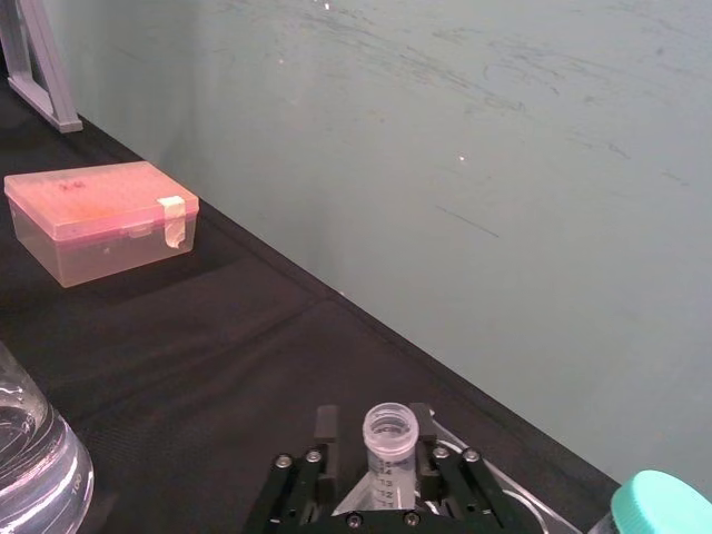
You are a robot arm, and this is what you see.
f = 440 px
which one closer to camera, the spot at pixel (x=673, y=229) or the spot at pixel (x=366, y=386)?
The spot at pixel (x=366, y=386)
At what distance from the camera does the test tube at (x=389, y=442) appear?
About 13.9 centimeters
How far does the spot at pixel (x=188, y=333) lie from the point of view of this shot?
About 32.5 centimeters
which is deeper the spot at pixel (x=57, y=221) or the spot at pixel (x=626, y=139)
The spot at pixel (x=626, y=139)
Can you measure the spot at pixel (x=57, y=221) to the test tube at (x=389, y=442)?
About 29.2 centimeters
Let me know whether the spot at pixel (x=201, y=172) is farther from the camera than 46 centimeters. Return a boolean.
True
